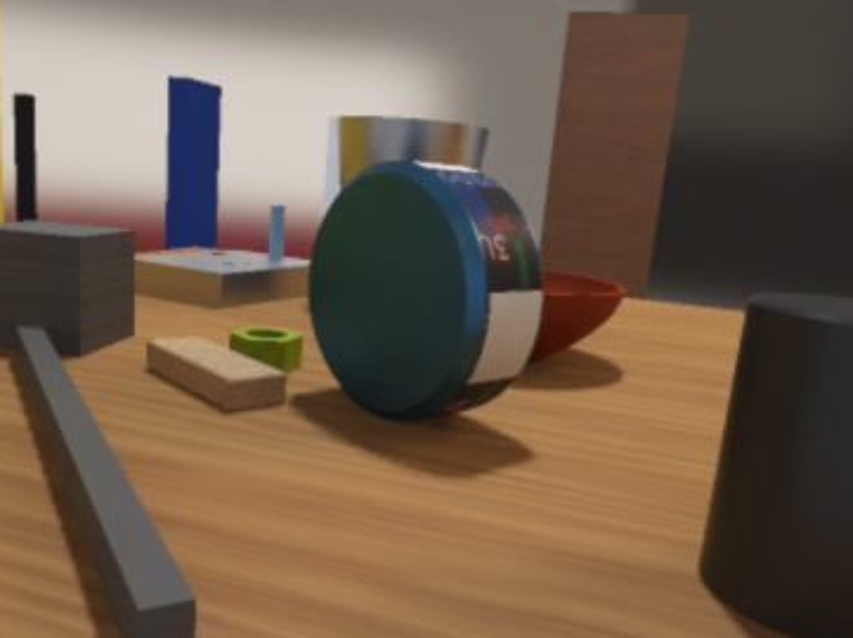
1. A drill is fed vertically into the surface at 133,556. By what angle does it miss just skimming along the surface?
89 deg
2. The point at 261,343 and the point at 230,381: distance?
5 cm
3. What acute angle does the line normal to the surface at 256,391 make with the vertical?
89 deg
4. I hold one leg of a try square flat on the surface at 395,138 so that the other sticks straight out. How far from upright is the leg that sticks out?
83 deg
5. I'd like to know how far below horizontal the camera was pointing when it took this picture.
10 deg
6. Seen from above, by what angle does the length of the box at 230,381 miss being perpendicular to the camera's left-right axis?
45 deg
